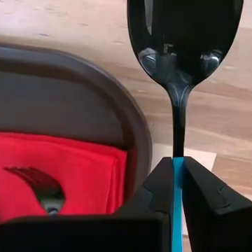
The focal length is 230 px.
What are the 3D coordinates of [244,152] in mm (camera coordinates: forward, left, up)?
(159, -88, -20)

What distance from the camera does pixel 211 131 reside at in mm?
158

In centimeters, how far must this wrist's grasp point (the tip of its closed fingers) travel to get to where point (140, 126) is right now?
4.3

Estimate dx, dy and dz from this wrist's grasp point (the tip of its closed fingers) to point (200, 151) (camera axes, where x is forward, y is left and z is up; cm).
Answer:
(5.8, -3.3, 0.0)

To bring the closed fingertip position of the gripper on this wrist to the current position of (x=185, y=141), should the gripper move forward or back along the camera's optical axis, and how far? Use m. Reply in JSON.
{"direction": "forward", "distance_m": 0.058}

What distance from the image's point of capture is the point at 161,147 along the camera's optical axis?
0.170 metres

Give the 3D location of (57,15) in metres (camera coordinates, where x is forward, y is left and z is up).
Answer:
(0.149, 0.043, 0.070)

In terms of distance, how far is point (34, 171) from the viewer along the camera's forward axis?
0.189m

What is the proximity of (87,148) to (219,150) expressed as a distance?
98mm

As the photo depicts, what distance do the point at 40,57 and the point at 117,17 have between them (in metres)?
0.052

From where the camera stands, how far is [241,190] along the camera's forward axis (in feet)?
0.562

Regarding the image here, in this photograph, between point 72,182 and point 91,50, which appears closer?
point 91,50

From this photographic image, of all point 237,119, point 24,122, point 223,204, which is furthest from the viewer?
point 24,122

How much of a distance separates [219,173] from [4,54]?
0.168 meters

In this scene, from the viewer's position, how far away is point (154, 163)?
17.6 centimetres

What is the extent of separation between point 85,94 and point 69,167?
5.7 cm

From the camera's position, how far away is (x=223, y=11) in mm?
79

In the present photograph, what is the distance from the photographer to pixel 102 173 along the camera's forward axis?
17.0cm

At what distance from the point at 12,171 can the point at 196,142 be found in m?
0.146

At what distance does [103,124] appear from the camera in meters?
0.171

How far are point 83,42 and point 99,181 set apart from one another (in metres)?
0.100

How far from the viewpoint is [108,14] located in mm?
142

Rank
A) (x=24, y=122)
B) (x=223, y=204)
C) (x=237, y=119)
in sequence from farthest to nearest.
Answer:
(x=24, y=122), (x=237, y=119), (x=223, y=204)

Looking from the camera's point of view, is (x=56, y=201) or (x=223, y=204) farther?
(x=56, y=201)

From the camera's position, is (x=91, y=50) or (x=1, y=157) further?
(x=1, y=157)

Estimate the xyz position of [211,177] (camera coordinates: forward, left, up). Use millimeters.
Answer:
(76, -30, -18)

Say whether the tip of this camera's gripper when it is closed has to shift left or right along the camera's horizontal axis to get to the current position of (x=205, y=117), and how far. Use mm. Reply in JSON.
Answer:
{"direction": "right", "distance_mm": 32}
